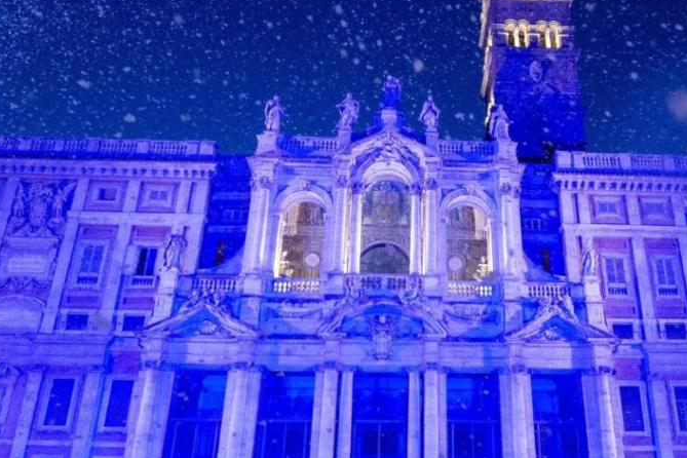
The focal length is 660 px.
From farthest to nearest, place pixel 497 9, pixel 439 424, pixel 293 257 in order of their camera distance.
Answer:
pixel 497 9
pixel 293 257
pixel 439 424

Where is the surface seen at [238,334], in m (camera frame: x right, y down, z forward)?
(-4.00, 3.99, 25.42)

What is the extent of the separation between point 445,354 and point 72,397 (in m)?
14.4

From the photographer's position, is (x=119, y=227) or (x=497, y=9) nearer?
(x=119, y=227)

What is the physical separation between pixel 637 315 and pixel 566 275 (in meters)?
3.19

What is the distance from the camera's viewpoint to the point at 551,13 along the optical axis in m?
39.5

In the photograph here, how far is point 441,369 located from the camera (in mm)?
25105

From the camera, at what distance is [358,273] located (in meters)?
26.5

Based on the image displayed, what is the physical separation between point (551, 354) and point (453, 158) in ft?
31.0

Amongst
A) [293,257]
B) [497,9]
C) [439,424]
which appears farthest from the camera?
[497,9]

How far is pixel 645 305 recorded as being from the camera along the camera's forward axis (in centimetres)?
2737

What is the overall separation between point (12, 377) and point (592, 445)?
72.4ft

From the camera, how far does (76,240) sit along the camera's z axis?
28570mm

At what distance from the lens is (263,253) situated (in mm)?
27411

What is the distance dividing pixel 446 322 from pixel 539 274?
15.5 ft

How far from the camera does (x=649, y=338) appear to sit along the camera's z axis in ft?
87.7

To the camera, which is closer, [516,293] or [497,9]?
[516,293]

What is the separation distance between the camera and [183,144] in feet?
99.2

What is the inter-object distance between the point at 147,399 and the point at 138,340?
259 cm

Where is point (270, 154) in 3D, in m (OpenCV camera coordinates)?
(-3.23, -3.32, 28.98)

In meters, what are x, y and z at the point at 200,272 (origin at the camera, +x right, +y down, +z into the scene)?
(-5.87, 1.77, 27.21)

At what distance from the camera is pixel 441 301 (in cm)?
2626
